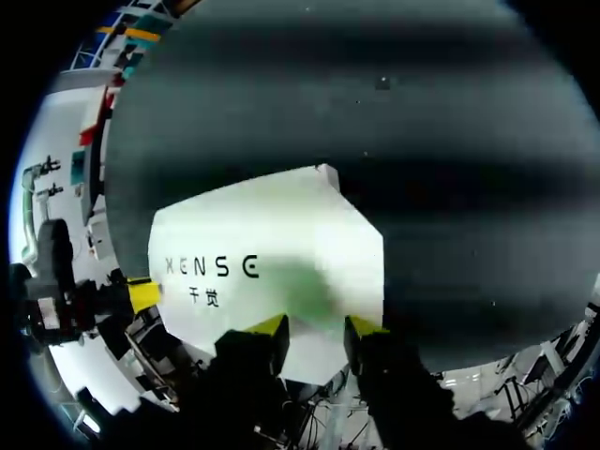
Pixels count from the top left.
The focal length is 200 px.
[request] Compare the spot at [338, 199] with the spot at [359, 368]: which one is closer to the camera?
[reply] The spot at [359, 368]
[request] What's the z-distance of the spot at [188, 376] from the camera? No need to be exact.
[reply] About 180 cm
[request] What distance separates the spot at [404, 258] from the camera? No need to be exact.
[reply] About 14 cm
[request] In the actual world, the spot at [359, 368] is how far from the spot at [338, 199]? No need to be exact.
[reply] About 9 cm
